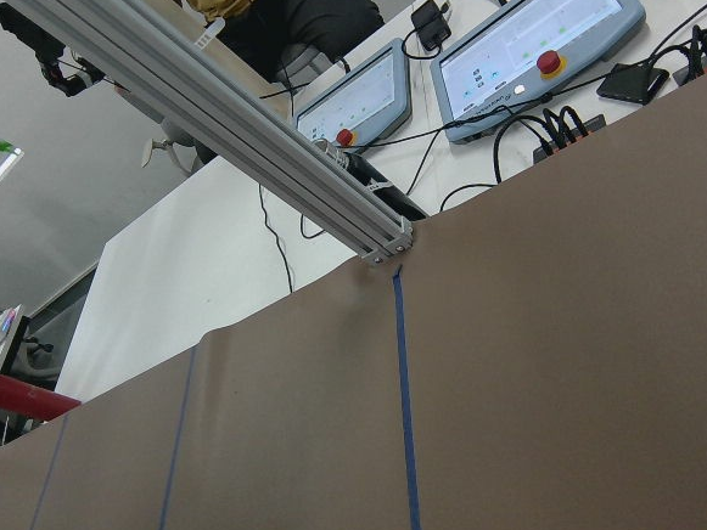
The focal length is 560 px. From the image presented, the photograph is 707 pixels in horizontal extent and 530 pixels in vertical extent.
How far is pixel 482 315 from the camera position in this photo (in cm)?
54.1

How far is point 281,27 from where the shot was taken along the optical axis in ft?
4.921

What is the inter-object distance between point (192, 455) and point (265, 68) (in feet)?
3.737

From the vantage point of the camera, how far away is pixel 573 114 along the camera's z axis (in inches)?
24.87

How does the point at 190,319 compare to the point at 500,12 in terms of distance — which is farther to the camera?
the point at 190,319

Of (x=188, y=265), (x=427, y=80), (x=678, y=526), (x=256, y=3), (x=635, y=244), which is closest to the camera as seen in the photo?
(x=678, y=526)

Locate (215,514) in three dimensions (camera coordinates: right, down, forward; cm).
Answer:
(-16.2, 29.4, 67.1)

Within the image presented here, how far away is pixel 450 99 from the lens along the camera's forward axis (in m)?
0.861

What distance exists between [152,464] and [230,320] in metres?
0.312

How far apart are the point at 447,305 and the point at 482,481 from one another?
0.581ft

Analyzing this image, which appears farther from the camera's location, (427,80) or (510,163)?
(427,80)

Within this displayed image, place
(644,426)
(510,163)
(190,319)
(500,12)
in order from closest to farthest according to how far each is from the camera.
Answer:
1. (644,426)
2. (510,163)
3. (500,12)
4. (190,319)

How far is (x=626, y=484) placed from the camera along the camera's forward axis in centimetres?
39.2

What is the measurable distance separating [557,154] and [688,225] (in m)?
0.159

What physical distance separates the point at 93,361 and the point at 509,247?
1182mm

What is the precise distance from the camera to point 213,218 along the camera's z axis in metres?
1.322

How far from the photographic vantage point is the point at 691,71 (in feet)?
1.795

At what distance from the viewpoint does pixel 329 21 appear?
4.244 ft

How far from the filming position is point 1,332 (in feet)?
6.746

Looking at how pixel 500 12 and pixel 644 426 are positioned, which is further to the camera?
pixel 500 12

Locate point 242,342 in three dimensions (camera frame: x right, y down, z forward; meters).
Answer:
(-0.156, 0.109, 0.801)

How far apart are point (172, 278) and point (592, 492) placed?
1.092 metres

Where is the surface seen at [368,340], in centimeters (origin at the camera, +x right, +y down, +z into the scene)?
(1.6, 8.5, 63.1)
